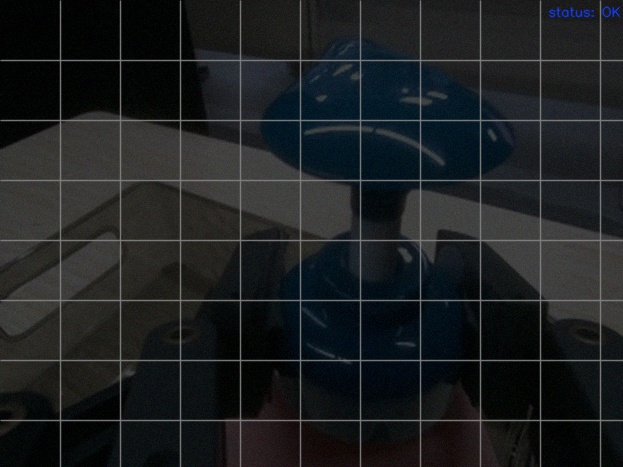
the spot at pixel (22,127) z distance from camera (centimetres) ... 116
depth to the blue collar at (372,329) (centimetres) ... 7
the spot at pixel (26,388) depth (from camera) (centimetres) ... 26
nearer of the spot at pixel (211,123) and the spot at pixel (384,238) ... spot at pixel (384,238)
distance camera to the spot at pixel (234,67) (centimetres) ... 299
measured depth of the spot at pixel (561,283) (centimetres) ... 31
